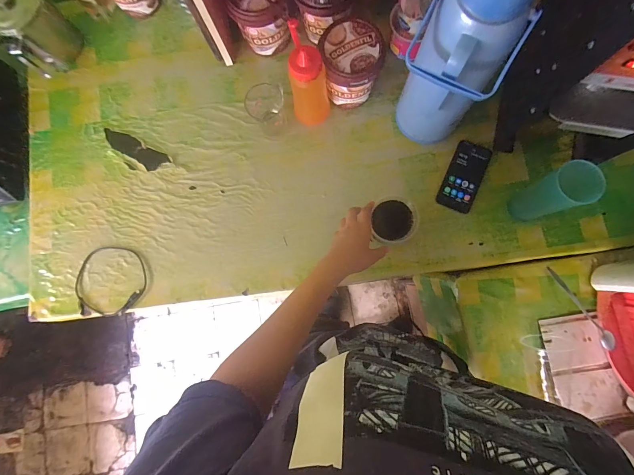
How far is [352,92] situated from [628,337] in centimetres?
74.7

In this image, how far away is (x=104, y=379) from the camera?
144.4 centimetres

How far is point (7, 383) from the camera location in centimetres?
148.9

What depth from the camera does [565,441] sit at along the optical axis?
0.659ft

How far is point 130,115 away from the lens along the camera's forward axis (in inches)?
29.83

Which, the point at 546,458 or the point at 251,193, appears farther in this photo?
the point at 251,193

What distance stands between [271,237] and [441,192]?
1.259ft

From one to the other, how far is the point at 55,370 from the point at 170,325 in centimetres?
58.2

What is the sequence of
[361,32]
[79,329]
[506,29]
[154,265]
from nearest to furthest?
[506,29]
[361,32]
[154,265]
[79,329]

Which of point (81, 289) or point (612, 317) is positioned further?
point (81, 289)

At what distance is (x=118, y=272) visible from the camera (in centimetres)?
70.4

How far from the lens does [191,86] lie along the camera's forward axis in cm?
76.0

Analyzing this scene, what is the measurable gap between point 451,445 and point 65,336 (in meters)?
1.86

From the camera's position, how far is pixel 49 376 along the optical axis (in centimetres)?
146.9

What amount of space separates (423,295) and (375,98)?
55.2 cm

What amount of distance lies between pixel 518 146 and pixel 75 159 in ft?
3.33

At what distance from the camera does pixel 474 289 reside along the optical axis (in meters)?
0.66

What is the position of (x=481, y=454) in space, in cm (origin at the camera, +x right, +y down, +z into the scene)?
(9.3, 12.3, 17.6)

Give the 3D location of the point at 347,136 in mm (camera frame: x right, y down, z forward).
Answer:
(70, -232, 712)

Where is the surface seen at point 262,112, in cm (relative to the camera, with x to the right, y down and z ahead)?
(-12.0, -27.7, 69.1)

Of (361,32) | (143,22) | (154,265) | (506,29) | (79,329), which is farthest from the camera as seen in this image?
(79,329)

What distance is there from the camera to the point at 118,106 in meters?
0.76
